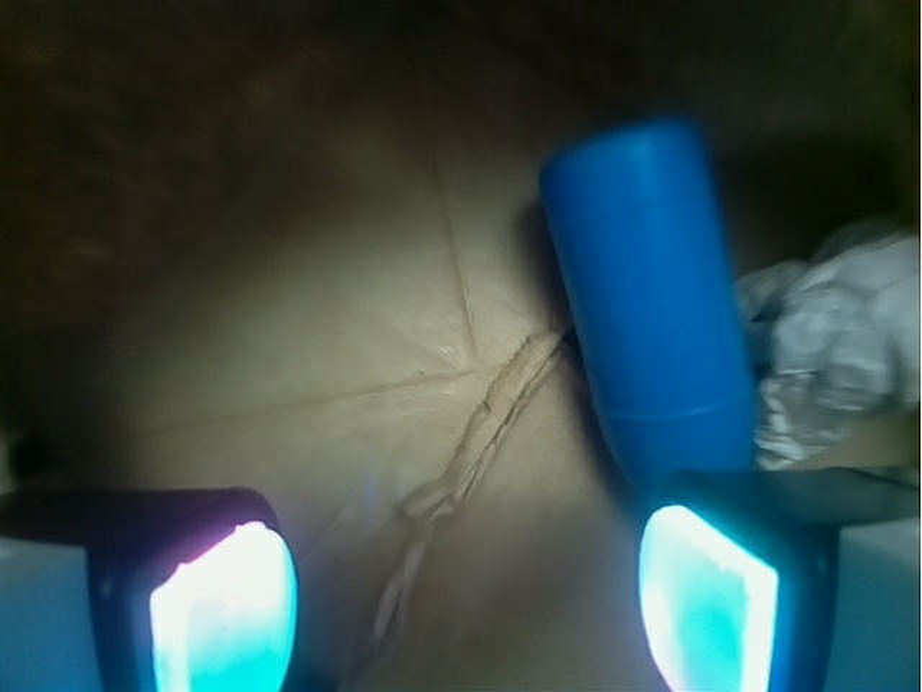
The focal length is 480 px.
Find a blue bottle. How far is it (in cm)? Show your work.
Location: (628, 198)
Edges: (575, 325), (732, 286)
Span in pixels = √((732 − 575)² + (325 − 286)²) = 162 px
Actual span ≈ 3.4 cm
Depth = focal length × actual span / span in pixels = 480 × 3.4 / 162 = 10.1 cm
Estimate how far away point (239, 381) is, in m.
0.123
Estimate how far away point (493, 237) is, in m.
0.127
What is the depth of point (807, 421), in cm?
11.2
